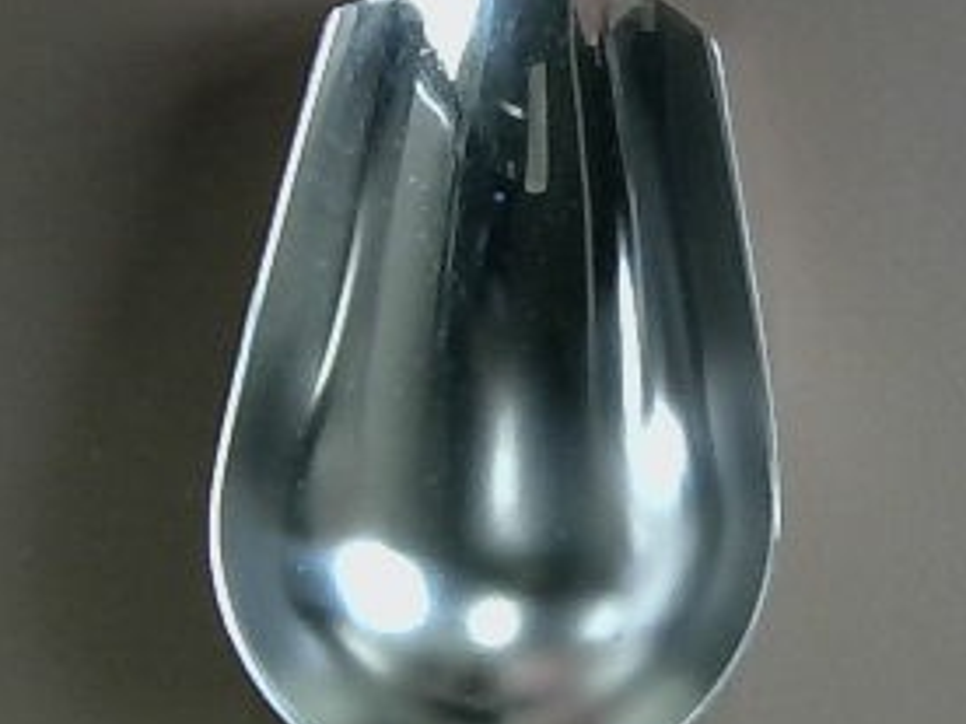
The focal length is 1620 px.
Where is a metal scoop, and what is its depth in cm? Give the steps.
Position in the image: (495, 491)
Edge pixels: (212, 529), (746, 626)
Apparent size = √((746 − 212)² + (626 − 529)²) = 543 px
Actual size ≈ 9.3 cm
Distance from the camera = focal length × actual size ÷ apparent size = 1620 × 9.3 ÷ 543 = 27.7 cm
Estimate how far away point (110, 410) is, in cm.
31.8
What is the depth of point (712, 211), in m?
0.284
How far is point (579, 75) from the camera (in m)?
0.296
